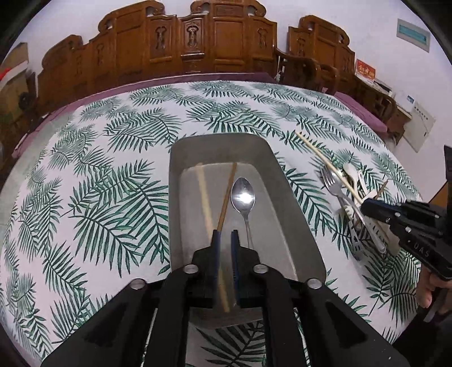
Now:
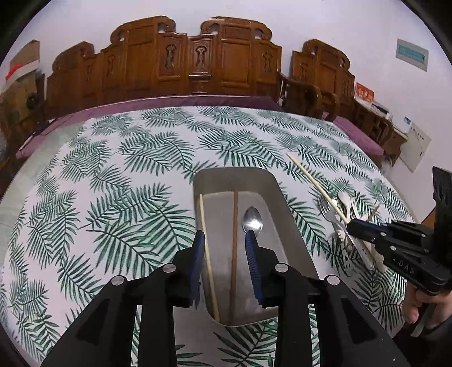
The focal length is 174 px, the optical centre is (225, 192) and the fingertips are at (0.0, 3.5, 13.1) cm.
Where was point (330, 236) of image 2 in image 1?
[336, 213]
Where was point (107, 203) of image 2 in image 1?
[89, 186]
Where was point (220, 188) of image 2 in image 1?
[205, 158]
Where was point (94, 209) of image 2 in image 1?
[76, 194]
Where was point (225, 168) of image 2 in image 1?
[210, 135]
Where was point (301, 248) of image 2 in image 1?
[301, 228]
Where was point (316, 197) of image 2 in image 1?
[318, 168]
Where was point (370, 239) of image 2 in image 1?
[384, 219]
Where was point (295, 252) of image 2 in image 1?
[295, 232]
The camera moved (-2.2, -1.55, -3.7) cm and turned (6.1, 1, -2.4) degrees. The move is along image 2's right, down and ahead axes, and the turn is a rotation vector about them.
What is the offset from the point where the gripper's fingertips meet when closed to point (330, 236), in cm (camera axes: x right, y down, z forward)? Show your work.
Same point in image 1: (336, 213)
Lens distortion: too large to triangulate
Estimated depth ≈ 25.3 cm
Right of the camera ≈ 18.0 cm
Down from the camera ≈ 7.7 cm
From the fingertips = (right, down, depth) − fingertips = (18.0, 7.7, 25.3) − (0.0, 3.5, 13.1) = (18.0, 4.2, 12.2) cm
Between the fingers? no
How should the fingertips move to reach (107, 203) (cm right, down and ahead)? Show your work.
Same point in image 1: (89, 186)
Lens distortion: too large to triangulate
Estimated depth ≈ 25.7 cm
Right of the camera ≈ -21.0 cm
Down from the camera ≈ 2.0 cm
From the fingertips = (right, down, depth) − fingertips = (-21.0, 2.0, 25.7) − (0.0, 3.5, 13.1) = (-21.0, -1.5, 12.6) cm
Between the fingers? no
